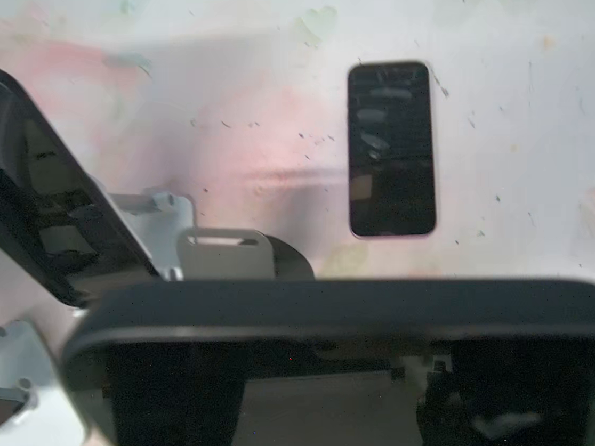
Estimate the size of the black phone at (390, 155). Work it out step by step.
Real size ≈ 14.5 cm
Endpoints: (387, 62), (393, 235)
Size in pixels = sqrt((393 - 387)^2 + (235 - 62)^2) = 173 px
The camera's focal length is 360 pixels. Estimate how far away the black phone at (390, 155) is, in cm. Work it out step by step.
Depth = focal length * real size / size in pixels = 360 * 14.5 / 173 = 30.2 cm
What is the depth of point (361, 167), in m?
0.303
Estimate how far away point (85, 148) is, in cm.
32.9
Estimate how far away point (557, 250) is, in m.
0.290
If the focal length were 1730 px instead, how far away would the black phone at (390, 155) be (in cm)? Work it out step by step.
Depth = focal length * real size / size in pixels = 1730 * 14.5 / 173 = 145.0 cm
